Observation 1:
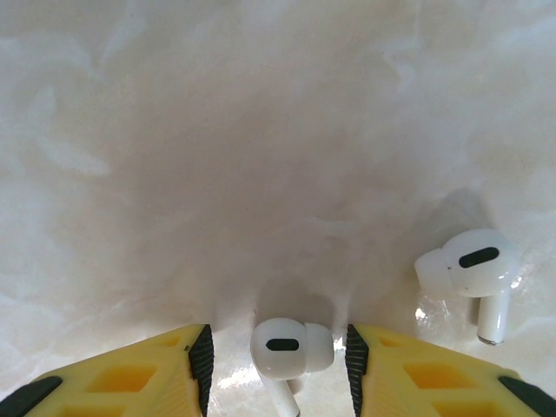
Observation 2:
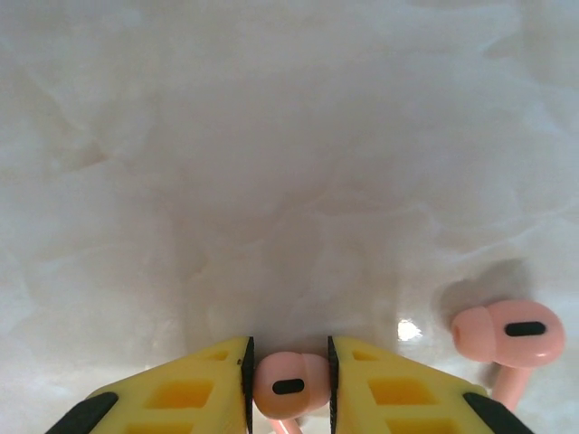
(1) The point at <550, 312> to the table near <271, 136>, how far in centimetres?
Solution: 7.4 cm
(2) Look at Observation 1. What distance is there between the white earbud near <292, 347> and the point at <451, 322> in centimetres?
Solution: 4.5 cm
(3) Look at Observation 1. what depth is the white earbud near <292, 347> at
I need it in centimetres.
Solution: 8.5 cm
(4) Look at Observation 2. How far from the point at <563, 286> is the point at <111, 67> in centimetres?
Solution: 11.9 cm
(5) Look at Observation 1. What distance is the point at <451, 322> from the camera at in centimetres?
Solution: 9.3 cm
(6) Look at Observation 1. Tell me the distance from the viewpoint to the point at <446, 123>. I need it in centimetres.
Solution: 8.1 cm
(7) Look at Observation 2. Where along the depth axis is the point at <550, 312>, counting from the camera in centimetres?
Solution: 7.9 cm
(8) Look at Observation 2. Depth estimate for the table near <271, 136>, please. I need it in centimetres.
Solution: 8.0 cm
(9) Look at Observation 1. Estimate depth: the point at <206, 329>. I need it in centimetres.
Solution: 8.8 cm
